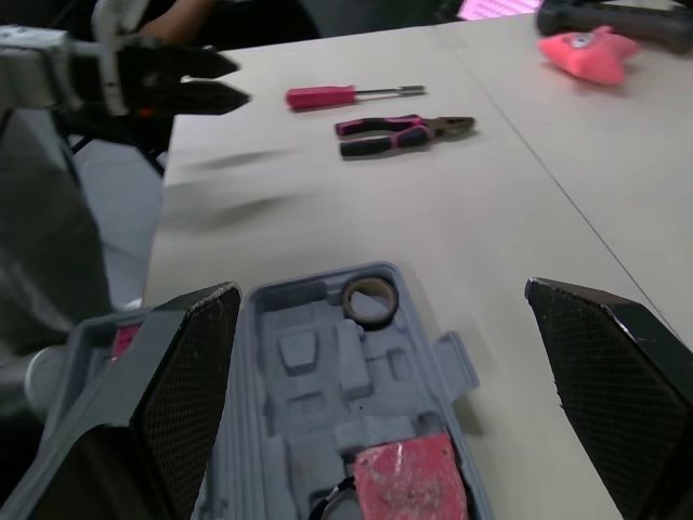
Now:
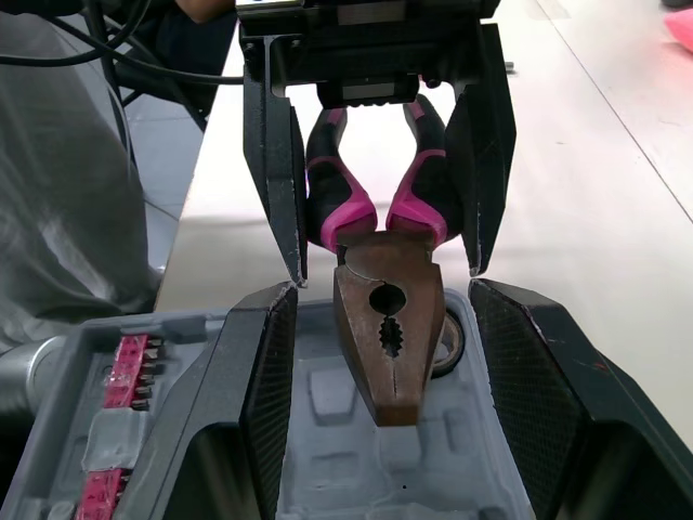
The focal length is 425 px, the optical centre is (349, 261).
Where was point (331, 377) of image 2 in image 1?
[297, 338]
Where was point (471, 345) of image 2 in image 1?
[403, 299]
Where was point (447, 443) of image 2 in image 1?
[391, 373]
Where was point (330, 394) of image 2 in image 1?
[297, 352]
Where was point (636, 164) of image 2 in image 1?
[524, 156]
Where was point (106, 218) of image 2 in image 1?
[66, 258]
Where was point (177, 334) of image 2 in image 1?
hidden
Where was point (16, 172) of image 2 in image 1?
out of view
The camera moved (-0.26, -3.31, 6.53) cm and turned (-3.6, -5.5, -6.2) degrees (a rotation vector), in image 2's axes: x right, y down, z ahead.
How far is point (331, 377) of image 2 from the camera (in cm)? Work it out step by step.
In image 1: (297, 338)
Lens distortion: small
With the camera's turn undone = (297, 338) rotated by (3.6, 5.5, 6.2) degrees = (332, 306)
Parallax in y = 306 - 377 = -71 px
Pixels from centre = 306 - 261 = 45 px
Depth = (focal length * move down - pixels from centre * move ahead) / parallax = (425 * (-3.31) - 45 * 6.53) / (-71) = (-1406.75 - 293.85) / (-71) = -1700.6 / (-71) = 24.0 cm
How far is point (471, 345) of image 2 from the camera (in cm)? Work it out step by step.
In image 1: (403, 299)
Lens distortion: small
With the camera's turn undone = (403, 299) rotated by (3.6, 5.5, 6.2) degrees = (442, 281)
Parallax in y = 281 - 345 = -64 px
Pixels from centre = 281 - 261 = 20 px
Depth = (focal length * move down - pixels from centre * move ahead) / parallax = (425 * (-3.31) - 20 * 6.53) / (-64) = (-1406.75 - 130.6) / (-64) = -1537.35 / (-64) = 24.0 cm
